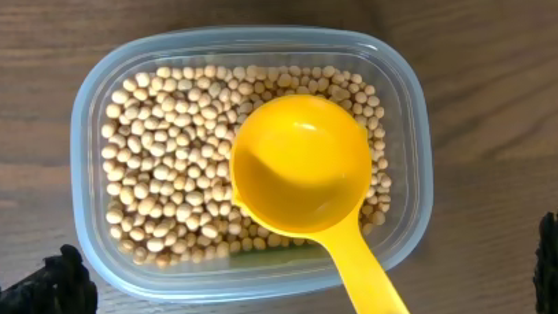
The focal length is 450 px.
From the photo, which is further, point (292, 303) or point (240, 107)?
point (292, 303)

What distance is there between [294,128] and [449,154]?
0.130 metres

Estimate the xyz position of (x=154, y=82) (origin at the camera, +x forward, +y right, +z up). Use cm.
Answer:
(21.1, -5.9, 3.5)

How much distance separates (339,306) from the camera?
0.279 m

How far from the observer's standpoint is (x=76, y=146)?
0.628 ft

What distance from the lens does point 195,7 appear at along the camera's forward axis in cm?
26.7

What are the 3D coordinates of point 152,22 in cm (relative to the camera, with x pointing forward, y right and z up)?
(26.4, -7.5, 8.1)

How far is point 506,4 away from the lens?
29.4 centimetres

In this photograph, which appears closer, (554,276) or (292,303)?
(554,276)

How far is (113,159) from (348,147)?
0.354 feet

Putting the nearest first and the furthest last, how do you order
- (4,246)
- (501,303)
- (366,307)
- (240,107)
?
1. (366,307)
2. (240,107)
3. (4,246)
4. (501,303)

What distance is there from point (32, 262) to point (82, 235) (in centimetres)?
8.9

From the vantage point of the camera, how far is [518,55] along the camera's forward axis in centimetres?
29.5

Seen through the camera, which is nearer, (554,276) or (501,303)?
(554,276)

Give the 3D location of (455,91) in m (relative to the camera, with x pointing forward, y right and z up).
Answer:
(0.289, 0.118, 0.044)

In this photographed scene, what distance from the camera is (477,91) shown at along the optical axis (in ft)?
0.954

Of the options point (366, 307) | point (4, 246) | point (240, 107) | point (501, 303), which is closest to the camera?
point (366, 307)

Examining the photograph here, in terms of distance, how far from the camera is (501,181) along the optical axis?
0.293 metres

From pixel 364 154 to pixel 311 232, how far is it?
43mm

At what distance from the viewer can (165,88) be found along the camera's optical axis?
213 mm

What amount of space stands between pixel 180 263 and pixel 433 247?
16.5 cm

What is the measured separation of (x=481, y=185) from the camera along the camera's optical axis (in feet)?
0.955

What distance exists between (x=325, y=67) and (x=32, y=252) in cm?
19.2
